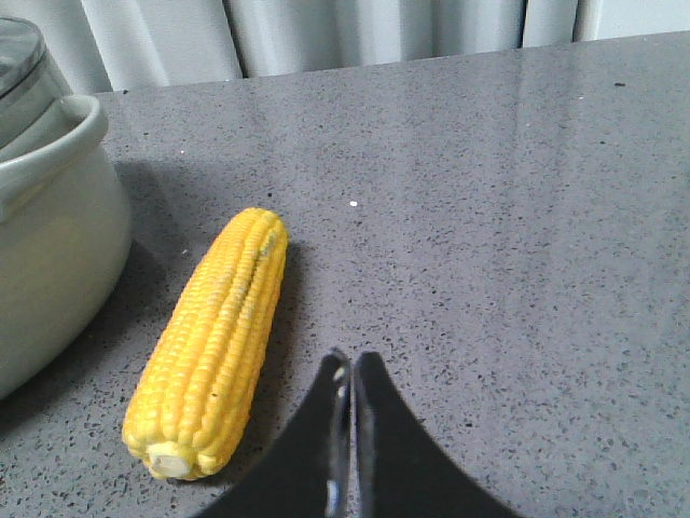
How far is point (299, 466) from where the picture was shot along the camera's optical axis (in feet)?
0.239

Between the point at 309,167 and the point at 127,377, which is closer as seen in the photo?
the point at 127,377

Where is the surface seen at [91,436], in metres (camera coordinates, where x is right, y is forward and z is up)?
(-0.123, 0.254, -0.090)

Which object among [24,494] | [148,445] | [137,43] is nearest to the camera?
[148,445]

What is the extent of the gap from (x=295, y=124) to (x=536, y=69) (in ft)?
0.768

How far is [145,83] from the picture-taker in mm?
590

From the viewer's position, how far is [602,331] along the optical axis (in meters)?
0.264

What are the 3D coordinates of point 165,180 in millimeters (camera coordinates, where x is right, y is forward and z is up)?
(-148, 428, 54)

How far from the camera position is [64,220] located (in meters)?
0.258

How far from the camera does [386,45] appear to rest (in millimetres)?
569

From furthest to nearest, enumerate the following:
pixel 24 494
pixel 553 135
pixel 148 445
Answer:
pixel 553 135
pixel 24 494
pixel 148 445

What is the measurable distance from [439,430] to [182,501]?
0.113 metres

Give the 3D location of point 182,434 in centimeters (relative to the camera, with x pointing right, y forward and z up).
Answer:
(-6.3, 20.1, -7.1)

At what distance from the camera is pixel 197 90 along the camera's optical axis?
0.560 m

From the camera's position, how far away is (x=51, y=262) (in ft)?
0.832

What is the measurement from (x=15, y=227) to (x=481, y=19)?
1.650ft

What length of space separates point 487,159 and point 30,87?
29.2cm

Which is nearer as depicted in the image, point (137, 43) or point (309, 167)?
point (309, 167)

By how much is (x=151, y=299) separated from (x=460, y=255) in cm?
18.9

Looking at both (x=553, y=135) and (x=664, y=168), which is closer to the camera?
(x=664, y=168)

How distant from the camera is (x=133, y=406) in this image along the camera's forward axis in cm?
21.2

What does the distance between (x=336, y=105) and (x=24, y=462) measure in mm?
369

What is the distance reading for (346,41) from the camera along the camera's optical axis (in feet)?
1.894
